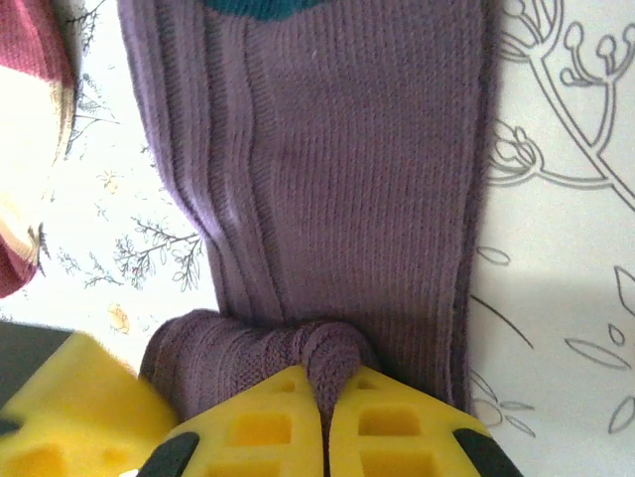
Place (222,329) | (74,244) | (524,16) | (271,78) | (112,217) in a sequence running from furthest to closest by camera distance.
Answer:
(74,244), (112,217), (222,329), (271,78), (524,16)

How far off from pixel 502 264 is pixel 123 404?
0.323ft

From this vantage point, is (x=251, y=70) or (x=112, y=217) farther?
(x=112, y=217)

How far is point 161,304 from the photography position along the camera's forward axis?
0.528ft

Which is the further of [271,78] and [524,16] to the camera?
[271,78]

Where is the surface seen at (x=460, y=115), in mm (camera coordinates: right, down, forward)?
(28, -24, 76)

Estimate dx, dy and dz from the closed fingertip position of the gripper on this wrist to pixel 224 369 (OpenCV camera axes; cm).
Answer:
(-2.7, -0.1, 0.9)

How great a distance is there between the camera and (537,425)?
0.292ft

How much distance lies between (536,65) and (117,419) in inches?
4.71

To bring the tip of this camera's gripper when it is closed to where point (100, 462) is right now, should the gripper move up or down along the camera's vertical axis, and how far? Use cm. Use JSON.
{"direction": "down", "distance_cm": 1.9}

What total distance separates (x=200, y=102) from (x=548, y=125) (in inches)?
3.17

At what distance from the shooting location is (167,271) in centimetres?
15.1

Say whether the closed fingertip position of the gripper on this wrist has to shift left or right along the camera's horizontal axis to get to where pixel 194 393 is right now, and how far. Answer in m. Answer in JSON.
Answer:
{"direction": "left", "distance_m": 0.036}

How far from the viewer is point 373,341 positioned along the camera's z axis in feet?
0.325

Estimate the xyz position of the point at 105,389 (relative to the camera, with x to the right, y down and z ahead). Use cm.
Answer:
(-5.5, 3.8, 9.8)

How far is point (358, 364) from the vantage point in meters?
0.088

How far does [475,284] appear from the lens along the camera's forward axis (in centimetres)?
8.7

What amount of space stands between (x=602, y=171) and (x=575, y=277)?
0.021 meters

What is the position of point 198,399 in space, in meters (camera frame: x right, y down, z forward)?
(-0.033, 0.044, 0.106)

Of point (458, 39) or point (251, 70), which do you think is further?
point (251, 70)

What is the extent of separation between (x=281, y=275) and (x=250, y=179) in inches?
1.08

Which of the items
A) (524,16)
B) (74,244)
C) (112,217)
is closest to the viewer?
(524,16)

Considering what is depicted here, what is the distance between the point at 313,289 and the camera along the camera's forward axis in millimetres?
103

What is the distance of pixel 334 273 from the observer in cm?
9.8

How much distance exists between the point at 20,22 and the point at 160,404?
13.0cm

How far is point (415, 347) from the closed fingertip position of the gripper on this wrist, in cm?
2.4

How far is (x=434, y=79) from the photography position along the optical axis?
0.248 ft
